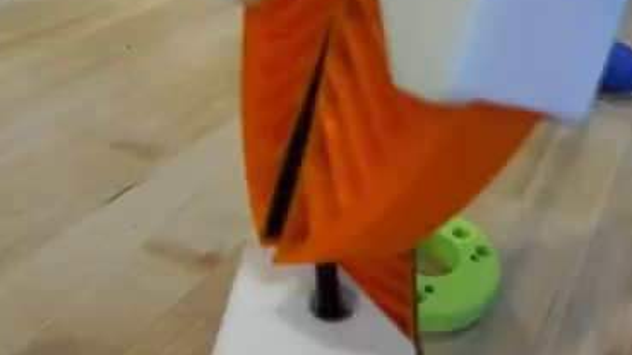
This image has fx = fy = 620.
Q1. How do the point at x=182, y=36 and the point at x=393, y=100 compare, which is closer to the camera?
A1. The point at x=393, y=100.

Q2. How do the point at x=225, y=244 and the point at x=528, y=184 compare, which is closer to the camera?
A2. The point at x=225, y=244.

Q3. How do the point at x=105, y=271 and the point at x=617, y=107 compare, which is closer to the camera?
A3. The point at x=105, y=271.

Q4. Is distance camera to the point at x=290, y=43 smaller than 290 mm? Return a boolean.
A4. True

